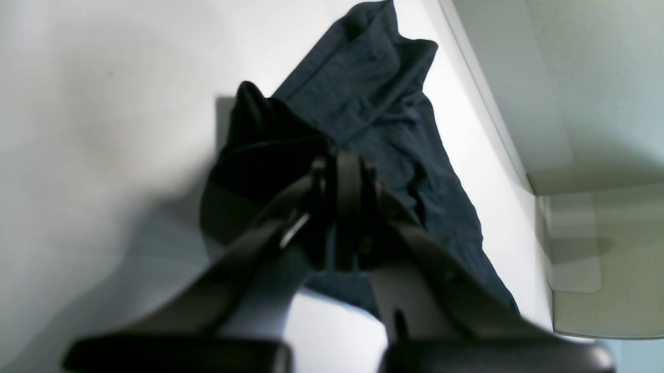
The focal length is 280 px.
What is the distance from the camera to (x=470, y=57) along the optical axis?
57.3 centimetres

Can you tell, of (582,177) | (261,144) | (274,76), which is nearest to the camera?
(261,144)

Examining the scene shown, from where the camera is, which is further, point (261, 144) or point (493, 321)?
point (261, 144)

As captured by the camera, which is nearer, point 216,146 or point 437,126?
point 216,146

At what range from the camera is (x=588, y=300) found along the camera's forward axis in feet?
2.346

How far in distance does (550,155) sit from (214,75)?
0.809 meters

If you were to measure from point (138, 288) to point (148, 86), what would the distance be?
0.112m

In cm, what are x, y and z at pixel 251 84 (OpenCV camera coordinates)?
(-6.0, -7.4, 19.8)

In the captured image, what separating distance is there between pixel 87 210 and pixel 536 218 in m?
0.931

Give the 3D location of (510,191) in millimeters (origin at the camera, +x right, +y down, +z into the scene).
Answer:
(396, 5, 642)

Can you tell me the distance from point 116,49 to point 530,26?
0.642 m

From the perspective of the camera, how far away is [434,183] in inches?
13.95

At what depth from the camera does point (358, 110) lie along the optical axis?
28.5 cm

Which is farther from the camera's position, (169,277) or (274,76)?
(274,76)

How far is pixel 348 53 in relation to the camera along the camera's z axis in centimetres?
29.0

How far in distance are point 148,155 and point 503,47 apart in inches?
25.62

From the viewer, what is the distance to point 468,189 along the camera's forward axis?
46.2 centimetres

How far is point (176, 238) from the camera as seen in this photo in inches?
6.23

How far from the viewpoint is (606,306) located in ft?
2.268

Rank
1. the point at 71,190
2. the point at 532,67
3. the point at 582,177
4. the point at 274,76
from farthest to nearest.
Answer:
the point at 582,177, the point at 532,67, the point at 274,76, the point at 71,190

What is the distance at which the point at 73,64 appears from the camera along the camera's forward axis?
0.140m

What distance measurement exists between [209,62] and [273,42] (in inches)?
2.46

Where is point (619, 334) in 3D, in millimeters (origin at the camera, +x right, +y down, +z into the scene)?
(673, 346, 657)
